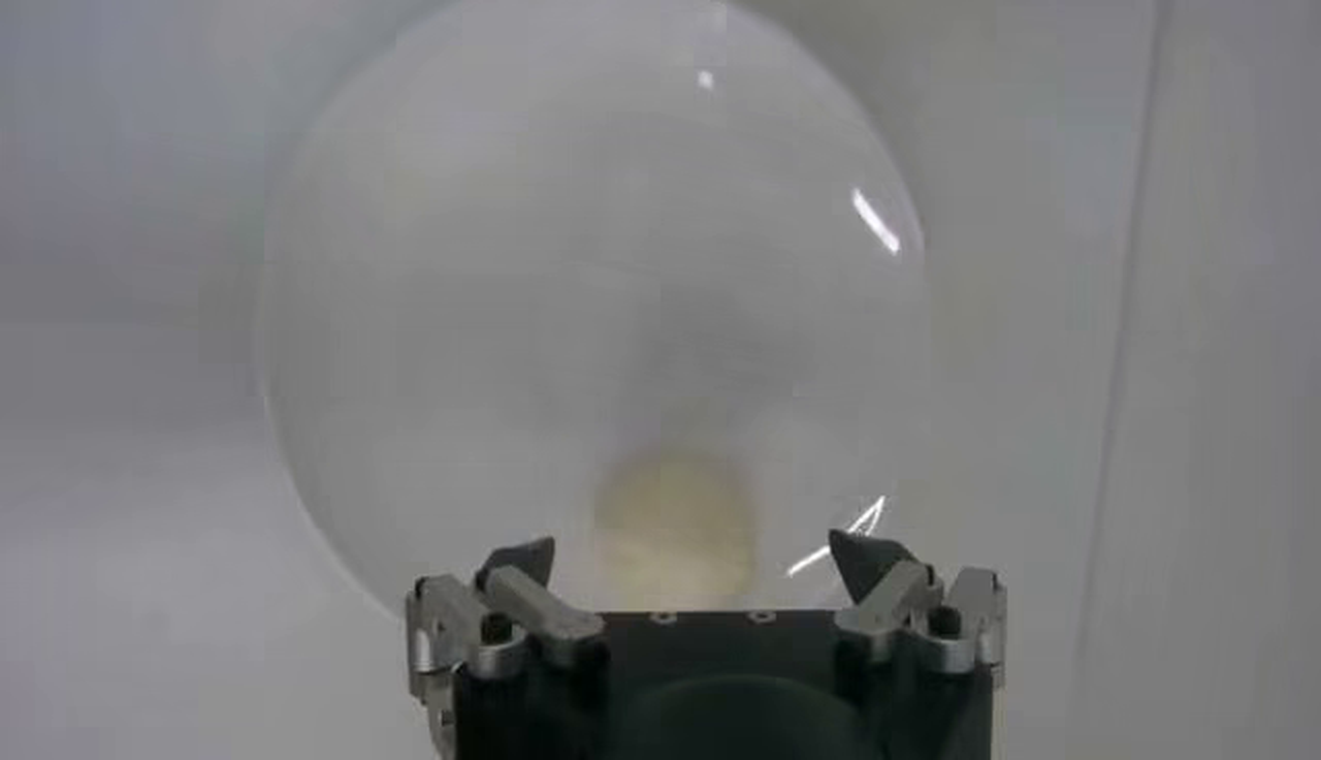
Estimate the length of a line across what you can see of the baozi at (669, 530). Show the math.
Real size ≈ 7.9 cm
Opposite edges: (600, 534), (754, 527)
Size in pixels = √((754 - 600)² + (534 - 527)²) = 154 px
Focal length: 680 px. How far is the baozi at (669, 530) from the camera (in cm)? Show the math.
Depth = focal length · real size / size in pixels = 680 · 7.9 / 154 = 34.9 cm
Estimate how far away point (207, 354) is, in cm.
27.5
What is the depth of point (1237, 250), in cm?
43.9
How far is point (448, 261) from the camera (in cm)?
29.5
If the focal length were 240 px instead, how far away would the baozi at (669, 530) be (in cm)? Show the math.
Depth = focal length · real size / size in pixels = 240 · 7.9 / 154 = 12.3 cm
